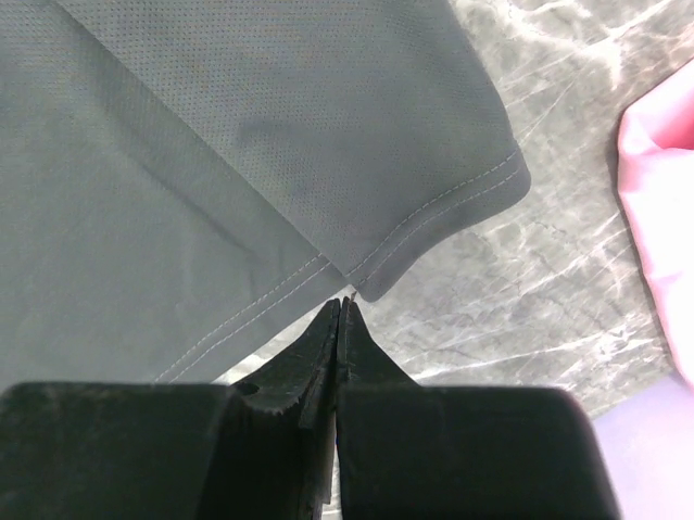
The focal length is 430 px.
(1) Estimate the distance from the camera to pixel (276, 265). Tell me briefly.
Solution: 0.182 m.
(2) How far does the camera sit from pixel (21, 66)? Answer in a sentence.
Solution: Pixel (21, 66) sits about 0.126 m away.
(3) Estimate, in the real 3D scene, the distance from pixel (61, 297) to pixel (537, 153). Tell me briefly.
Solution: Around 0.203 m, point to point.
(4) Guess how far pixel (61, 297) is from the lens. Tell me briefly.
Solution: 0.170 m from the camera.
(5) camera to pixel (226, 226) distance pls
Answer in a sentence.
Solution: Its depth is about 0.167 m.
